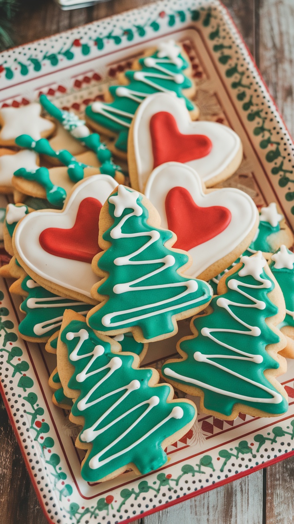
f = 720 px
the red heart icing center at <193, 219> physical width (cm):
3.4
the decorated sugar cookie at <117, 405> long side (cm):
9.2
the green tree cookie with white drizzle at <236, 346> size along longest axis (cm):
8.9
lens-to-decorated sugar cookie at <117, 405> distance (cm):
37.0
